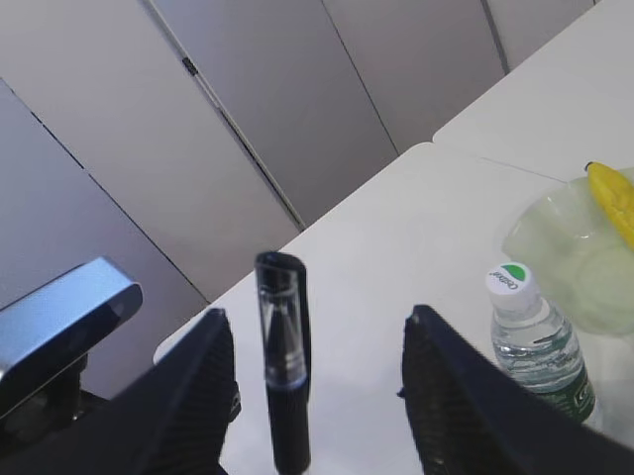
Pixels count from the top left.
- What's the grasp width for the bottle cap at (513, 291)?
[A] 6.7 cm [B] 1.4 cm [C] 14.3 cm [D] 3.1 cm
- [D]
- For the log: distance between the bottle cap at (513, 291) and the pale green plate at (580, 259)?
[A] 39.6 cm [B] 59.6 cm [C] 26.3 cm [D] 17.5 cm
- [C]
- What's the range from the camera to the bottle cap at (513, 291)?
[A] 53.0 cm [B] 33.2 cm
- [B]
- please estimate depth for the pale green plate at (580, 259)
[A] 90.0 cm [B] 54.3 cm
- [B]
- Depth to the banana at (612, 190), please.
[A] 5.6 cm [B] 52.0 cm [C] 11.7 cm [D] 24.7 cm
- [B]
